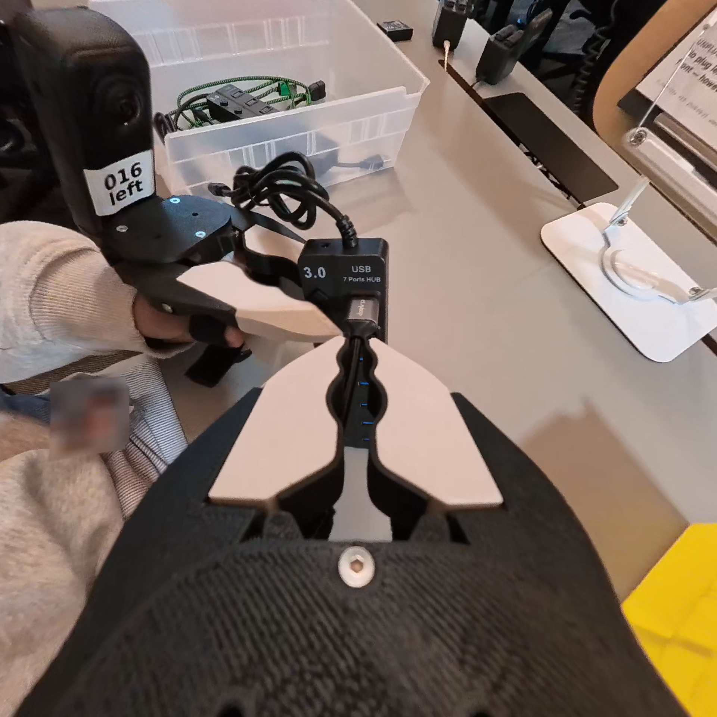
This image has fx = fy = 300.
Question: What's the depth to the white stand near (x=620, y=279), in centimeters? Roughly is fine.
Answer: 39 centimeters

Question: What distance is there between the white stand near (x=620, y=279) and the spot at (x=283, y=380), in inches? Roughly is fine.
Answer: 19 inches

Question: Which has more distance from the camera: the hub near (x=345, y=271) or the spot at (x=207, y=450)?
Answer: the hub near (x=345, y=271)

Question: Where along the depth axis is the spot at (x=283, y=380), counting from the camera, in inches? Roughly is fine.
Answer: 4 inches

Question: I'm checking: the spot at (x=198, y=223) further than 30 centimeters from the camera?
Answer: no

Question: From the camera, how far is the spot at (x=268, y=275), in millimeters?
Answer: 207 millimeters

